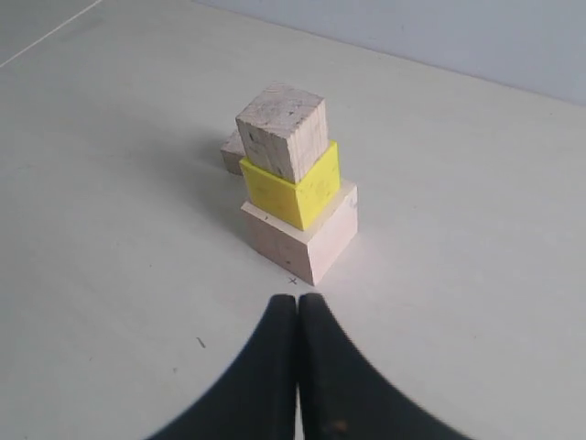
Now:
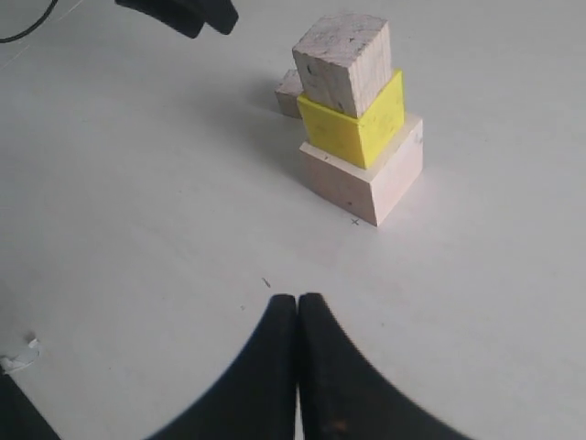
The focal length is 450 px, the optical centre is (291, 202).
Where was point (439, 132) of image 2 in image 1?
[373, 196]
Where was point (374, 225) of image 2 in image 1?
[310, 284]
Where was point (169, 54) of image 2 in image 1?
[117, 105]
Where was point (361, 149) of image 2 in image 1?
[299, 212]
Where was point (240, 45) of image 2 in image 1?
[189, 102]
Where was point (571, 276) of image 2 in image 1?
[491, 338]
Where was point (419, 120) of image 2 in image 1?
[354, 186]
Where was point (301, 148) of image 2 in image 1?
[243, 207]
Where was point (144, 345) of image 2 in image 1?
[65, 409]
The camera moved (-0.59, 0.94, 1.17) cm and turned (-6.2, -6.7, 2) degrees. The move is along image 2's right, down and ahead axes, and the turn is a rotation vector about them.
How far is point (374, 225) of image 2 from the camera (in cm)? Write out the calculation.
Match in image 1: (310, 284)
Lens distortion: small
With the camera's turn undone = (310, 284) rotated by (6.2, 6.7, -2) degrees = (365, 233)
Disparity in x = 365 - 374 = -9 px, too small to triangulate
Depth ≈ 44.4 cm
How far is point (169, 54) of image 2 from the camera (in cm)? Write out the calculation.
Match in image 1: (117, 105)
Lens distortion: small
With the camera's turn undone = (117, 105) rotated by (6.2, 6.7, -2) degrees = (167, 63)
Disparity in y = 63 - 54 = 9 px, too small to triangulate
Depth ≈ 67.3 cm
